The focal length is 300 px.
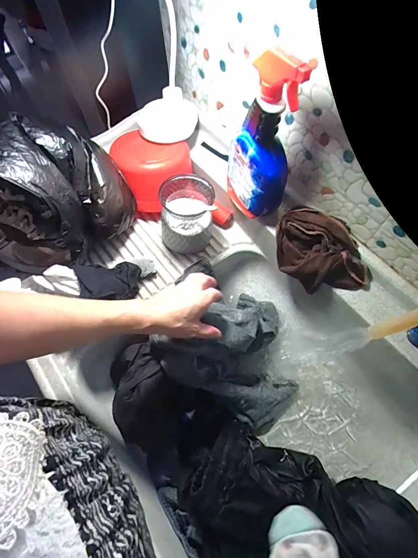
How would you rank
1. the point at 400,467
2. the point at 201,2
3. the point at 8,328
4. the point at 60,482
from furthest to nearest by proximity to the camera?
the point at 400,467
the point at 201,2
the point at 8,328
the point at 60,482

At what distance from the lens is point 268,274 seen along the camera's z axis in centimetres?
68.2

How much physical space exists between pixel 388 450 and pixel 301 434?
157 mm

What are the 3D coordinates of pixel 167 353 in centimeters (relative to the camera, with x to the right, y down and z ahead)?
(-7.9, 14.0, 56.2)

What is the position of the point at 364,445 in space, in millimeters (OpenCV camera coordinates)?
(298, 320, 572)

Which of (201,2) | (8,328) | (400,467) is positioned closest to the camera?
(8,328)

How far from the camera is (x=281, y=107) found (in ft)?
1.376

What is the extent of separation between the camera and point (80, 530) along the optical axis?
18.5 cm

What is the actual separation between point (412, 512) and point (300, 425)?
8.76 inches

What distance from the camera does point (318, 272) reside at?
1.693ft

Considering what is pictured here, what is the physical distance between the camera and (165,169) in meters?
0.578

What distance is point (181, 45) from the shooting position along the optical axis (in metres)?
0.594

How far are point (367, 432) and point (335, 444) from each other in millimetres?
66

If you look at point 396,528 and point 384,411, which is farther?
point 384,411

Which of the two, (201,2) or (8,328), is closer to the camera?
(8,328)

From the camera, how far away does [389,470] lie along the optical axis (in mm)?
548

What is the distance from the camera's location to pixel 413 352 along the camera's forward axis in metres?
0.474

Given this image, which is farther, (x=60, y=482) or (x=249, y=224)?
(x=249, y=224)

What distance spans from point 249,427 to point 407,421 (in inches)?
11.69

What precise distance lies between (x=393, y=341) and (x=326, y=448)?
257 mm

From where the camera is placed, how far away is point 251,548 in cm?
43.6

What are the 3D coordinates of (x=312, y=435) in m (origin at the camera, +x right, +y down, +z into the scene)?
(0.208, 0.312, 0.595)

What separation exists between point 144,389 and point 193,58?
2.122 ft
